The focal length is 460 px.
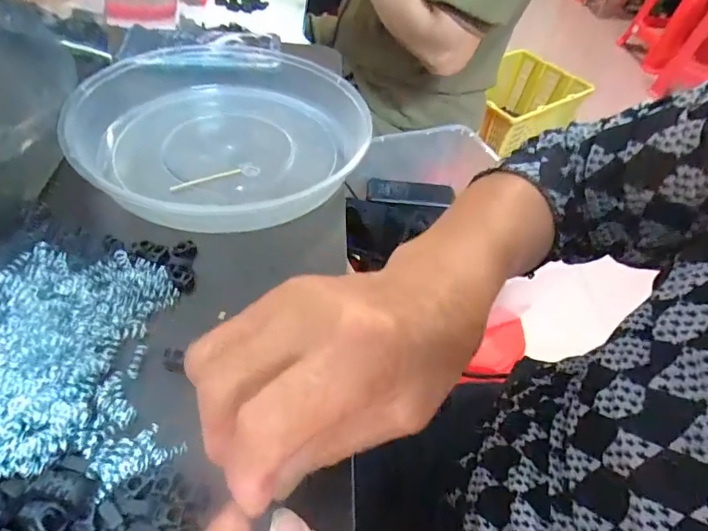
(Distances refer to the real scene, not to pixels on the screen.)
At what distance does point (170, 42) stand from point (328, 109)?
0.686ft

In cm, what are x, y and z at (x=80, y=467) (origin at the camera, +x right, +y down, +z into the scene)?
(-12.7, 9.4, 21.5)

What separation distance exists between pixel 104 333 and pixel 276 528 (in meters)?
0.156

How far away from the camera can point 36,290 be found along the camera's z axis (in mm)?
267

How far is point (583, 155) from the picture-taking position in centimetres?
27.9

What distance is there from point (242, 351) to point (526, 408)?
0.228m

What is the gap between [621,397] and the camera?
22.1cm

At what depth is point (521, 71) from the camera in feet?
5.908

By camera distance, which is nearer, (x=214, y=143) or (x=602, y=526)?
(x=602, y=526)

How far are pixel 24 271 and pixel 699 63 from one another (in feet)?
9.591

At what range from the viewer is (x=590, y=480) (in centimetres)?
22.7

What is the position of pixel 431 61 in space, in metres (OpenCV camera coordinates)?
(0.116, -0.305, 0.689)

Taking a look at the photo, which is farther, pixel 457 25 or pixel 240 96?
pixel 457 25

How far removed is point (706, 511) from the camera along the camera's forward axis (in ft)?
0.577

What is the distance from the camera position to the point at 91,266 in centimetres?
28.8

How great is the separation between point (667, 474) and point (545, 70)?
6.160 feet

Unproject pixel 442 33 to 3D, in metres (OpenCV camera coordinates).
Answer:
(0.124, -0.326, 0.647)

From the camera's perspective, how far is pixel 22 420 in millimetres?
218

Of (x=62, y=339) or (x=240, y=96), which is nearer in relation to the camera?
(x=62, y=339)

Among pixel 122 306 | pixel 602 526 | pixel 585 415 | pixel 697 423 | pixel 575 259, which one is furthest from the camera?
pixel 575 259

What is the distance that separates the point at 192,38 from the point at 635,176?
18.20 inches

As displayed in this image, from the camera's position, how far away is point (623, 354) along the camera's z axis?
9.27 inches

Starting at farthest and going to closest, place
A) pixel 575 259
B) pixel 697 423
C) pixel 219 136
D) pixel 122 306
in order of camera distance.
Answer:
1. pixel 219 136
2. pixel 575 259
3. pixel 122 306
4. pixel 697 423
